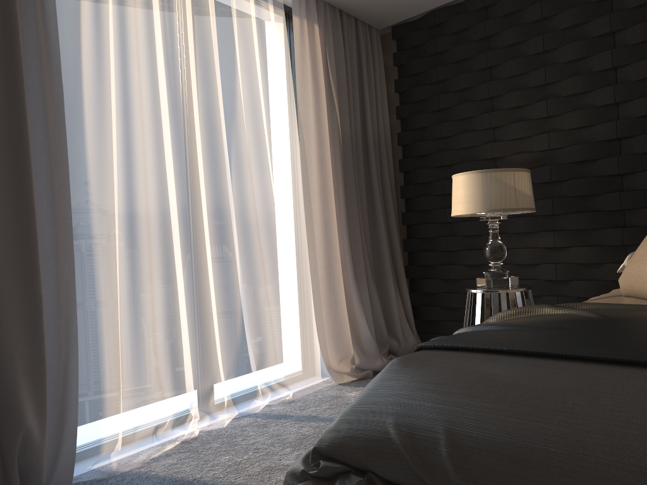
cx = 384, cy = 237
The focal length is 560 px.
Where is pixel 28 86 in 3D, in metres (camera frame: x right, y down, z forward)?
(-1.34, -0.57, 2.10)

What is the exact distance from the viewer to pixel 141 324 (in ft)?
8.19

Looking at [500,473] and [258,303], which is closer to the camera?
[500,473]

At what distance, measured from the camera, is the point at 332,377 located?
3493 millimetres

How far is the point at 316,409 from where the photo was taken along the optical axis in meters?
3.01

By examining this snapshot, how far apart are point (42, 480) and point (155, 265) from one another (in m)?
0.98

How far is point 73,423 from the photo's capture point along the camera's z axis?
2114 mm

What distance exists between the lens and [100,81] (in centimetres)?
237

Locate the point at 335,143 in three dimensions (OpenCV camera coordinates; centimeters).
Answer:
(-32, -61, 363)

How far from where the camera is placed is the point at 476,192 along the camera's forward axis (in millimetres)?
2915

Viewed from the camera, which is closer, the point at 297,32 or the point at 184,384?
the point at 184,384

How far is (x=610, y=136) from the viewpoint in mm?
3124

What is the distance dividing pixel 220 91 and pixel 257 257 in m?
0.91

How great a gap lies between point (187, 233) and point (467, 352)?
1733 mm

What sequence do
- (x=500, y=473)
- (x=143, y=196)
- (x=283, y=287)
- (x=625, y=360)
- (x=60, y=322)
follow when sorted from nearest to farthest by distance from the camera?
1. (x=500, y=473)
2. (x=625, y=360)
3. (x=60, y=322)
4. (x=143, y=196)
5. (x=283, y=287)

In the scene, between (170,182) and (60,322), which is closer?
(60,322)

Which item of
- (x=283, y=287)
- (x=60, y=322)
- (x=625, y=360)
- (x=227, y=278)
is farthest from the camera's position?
(x=283, y=287)

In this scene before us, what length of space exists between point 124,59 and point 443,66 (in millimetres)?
2126

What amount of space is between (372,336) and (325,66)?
1.79 m

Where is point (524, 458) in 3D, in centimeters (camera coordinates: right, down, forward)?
(28, 45, 112)

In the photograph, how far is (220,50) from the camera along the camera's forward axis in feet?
9.84

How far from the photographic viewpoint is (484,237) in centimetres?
371

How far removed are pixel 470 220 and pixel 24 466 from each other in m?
2.79
